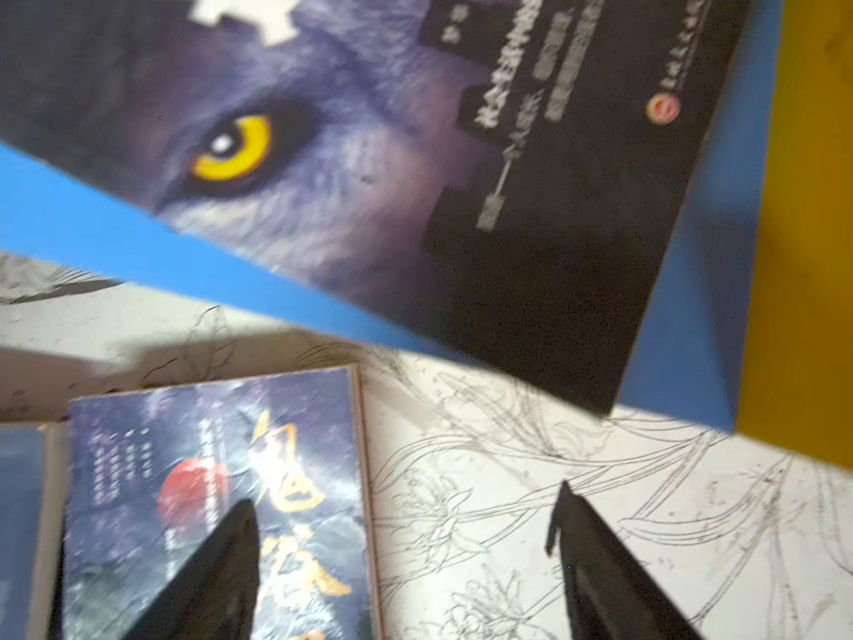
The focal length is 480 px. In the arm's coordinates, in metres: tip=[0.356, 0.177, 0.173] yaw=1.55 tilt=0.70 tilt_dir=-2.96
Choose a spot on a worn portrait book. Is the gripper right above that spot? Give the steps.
Worn portrait book: pixel (384, 57)
Spot straight below the gripper: (453, 427)
Offset right in the picture ≈ -0.003 m
Offset up in the picture ≈ 0.097 m
Picture right, in the arm's axes = (cos(yaw), sin(yaw)) = (cos(1.55), sin(1.55)) = (0.021, 1.000)
Picture up, in the arm's axes = (-sin(yaw), cos(yaw)) = (-1.000, 0.021)
Move = offset right * picture right + offset up * picture up = -0.003 * (0.021, 1.000) + 0.097 * (-1.000, 0.021) = (-0.097, -0.001) m
Goal = tip + move = (0.356, 0.177) + (-0.097, -0.001) = (0.259, 0.176) m
Distance to move = sqrt((-0.097)^2 + (-0.001)^2) = 0.097 m
Lined up (within 0.02 m)? 0.097 >= 0.02, so no
